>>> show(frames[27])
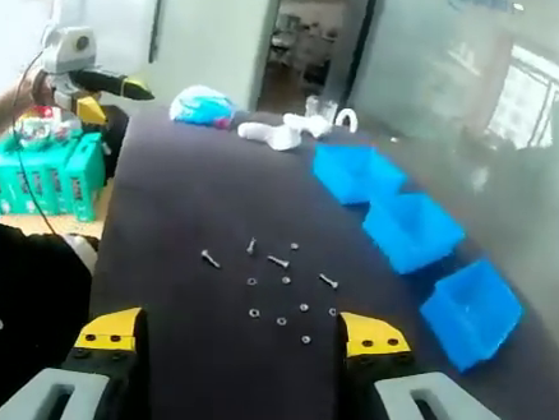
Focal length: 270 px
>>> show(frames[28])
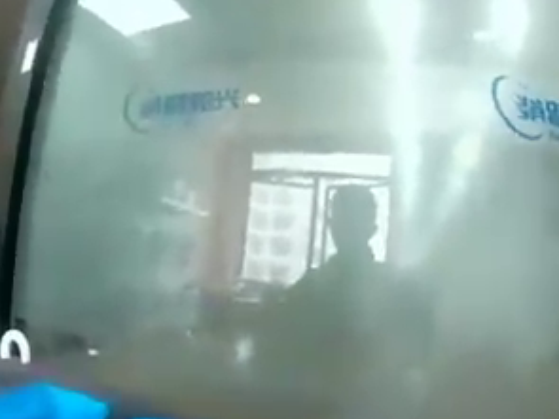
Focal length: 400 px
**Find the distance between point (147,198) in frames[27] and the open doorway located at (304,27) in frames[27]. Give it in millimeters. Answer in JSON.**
{"result_mm": 1397}

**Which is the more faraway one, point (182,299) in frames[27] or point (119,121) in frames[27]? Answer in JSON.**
{"result": "point (119,121) in frames[27]"}

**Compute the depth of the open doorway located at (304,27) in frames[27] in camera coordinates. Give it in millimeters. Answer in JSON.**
{"result_mm": 1256}

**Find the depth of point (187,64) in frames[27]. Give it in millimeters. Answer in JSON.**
{"result_mm": 1477}

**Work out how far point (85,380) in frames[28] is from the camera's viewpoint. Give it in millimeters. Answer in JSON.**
{"result_mm": 629}

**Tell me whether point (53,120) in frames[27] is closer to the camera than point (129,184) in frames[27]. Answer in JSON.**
{"result": false}

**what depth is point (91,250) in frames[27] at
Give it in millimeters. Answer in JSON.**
{"result_mm": 372}

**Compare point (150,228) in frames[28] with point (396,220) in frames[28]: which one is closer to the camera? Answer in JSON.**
{"result": "point (396,220) in frames[28]"}

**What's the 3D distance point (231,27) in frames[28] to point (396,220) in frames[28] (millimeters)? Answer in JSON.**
{"result_mm": 448}

